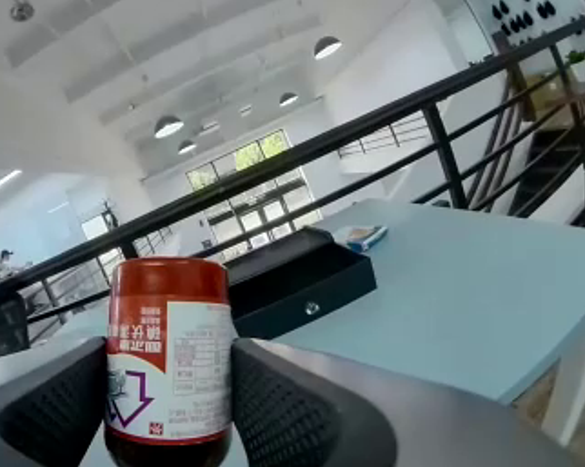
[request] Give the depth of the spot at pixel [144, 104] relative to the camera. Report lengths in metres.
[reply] about 4.159 metres
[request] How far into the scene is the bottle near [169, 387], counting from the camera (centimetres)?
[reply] about 7.3 centimetres
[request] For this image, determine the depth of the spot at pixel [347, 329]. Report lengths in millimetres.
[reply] about 411 millimetres
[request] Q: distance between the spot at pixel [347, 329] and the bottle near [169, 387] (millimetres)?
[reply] about 368 millimetres
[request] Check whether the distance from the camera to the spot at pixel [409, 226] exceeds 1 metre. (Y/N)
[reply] N
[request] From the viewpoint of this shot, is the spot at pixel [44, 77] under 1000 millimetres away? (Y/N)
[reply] N
